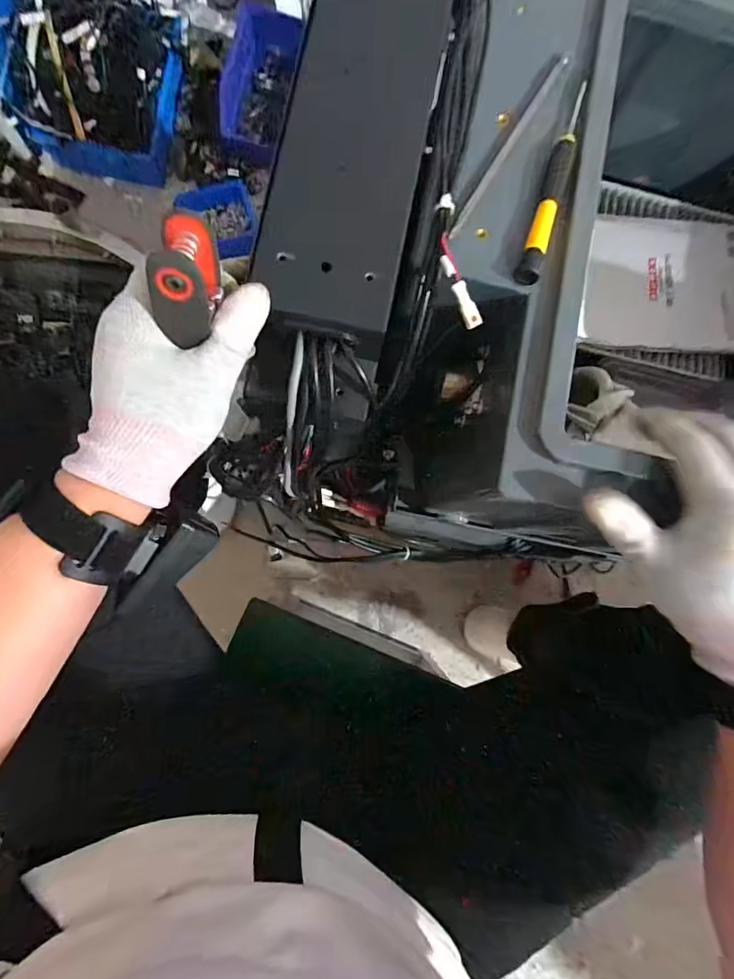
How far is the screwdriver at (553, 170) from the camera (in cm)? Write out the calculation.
Edge pixels: (586, 80), (523, 286)
Actual size across the line of sight: about 13.1 cm
Size in the image = sqrt((586 - 523)^2 + (286 - 80)^2) = 215 px
Focal length: about 460 px
Distance = focal length * actual size / size in the image = 460 * 13.1 / 215 = 28.0 cm
